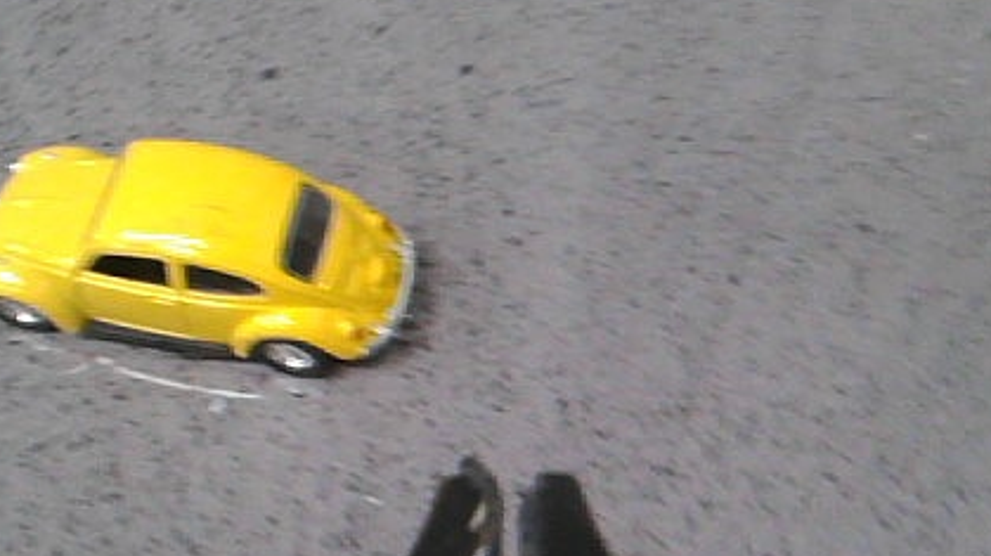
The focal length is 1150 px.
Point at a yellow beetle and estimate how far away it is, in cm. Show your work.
Position in the image: (169, 242)
Edges: (174, 342), (208, 146)
Size in pixels = √((208 − 174)² + (342 − 146)²) = 199 px
Real size ≈ 4.9 cm
Distance from the camera = focal length × real size / size in pixels = 1150 × 4.9 / 199 = 28.3 cm
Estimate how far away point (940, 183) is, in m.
0.334
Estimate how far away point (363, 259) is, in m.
0.285
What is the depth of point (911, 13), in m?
0.377
